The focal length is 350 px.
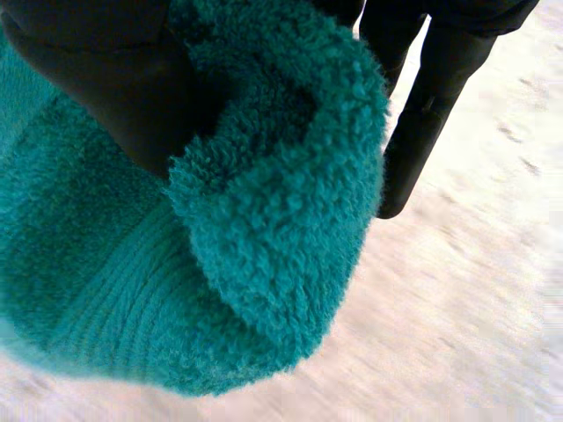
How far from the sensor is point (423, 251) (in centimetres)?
52.1

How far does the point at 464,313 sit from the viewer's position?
19.52 inches

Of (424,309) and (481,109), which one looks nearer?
(424,309)

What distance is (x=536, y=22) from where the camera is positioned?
707 mm

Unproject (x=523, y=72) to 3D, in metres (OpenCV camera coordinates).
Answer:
(0.472, -0.261, 0.660)

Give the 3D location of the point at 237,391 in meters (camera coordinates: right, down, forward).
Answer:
(-0.051, 0.233, 0.437)

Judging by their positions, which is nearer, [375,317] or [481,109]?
[375,317]

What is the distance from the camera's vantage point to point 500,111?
62.4 cm

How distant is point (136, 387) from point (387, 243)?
1.284 ft

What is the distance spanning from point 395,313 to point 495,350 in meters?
0.15

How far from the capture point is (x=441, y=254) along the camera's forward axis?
0.52 meters

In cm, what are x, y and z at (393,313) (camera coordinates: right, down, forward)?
(16.2, 14.8, 48.7)

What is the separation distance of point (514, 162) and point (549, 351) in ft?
0.99

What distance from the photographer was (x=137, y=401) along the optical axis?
424 millimetres

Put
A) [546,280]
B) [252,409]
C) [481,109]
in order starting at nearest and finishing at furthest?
[252,409] < [546,280] < [481,109]

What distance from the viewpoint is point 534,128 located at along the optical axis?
61.8cm

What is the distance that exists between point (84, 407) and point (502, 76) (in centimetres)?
86.0

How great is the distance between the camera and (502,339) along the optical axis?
488 millimetres

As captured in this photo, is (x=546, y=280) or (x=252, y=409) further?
(x=546, y=280)

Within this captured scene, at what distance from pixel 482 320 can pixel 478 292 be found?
0.131 feet

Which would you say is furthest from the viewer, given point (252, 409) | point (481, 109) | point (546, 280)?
point (481, 109)

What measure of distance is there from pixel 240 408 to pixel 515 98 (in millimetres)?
700

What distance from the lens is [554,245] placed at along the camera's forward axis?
0.55m
